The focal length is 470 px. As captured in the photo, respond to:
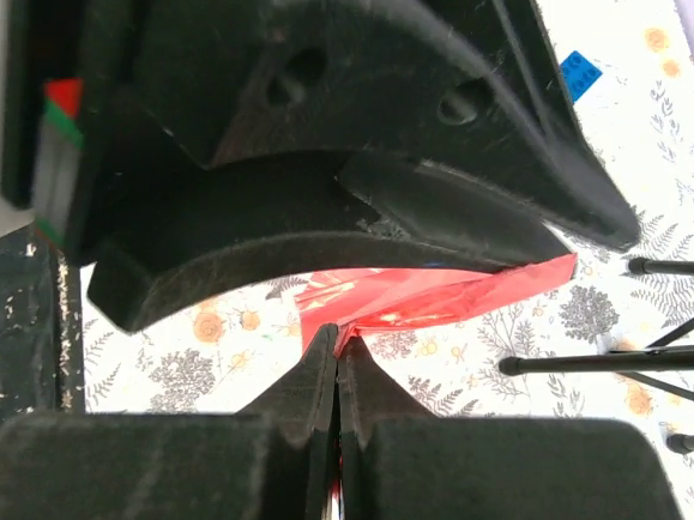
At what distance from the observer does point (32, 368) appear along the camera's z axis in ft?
1.391

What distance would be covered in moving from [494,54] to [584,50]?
56.1 cm

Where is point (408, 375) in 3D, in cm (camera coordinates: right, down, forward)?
(5.8, 11.1, 44.8)

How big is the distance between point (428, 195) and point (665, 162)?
0.551 metres

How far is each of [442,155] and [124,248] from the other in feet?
0.171

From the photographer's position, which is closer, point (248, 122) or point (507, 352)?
point (248, 122)

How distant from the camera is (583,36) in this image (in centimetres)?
55.9

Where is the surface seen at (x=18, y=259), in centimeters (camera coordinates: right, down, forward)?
(-31.6, -0.1, 44.5)

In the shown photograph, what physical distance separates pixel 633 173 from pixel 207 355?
1.612 feet

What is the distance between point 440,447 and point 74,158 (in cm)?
5.7

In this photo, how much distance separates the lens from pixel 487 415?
44.9cm

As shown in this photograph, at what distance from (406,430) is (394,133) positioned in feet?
0.156

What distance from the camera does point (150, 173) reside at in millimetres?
69

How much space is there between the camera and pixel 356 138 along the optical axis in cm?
6.6

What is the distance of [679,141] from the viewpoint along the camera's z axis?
53.7cm

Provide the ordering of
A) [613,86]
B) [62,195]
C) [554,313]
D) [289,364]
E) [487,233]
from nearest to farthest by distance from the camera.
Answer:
[62,195]
[487,233]
[289,364]
[554,313]
[613,86]

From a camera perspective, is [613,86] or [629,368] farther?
[613,86]

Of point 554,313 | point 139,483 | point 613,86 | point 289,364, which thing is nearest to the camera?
point 139,483

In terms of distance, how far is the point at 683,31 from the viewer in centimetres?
57.6

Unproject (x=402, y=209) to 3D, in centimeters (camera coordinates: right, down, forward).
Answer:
(1.1, -1.0, 9.8)

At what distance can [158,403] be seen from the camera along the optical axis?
1.386 feet

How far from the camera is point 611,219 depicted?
10.8 cm
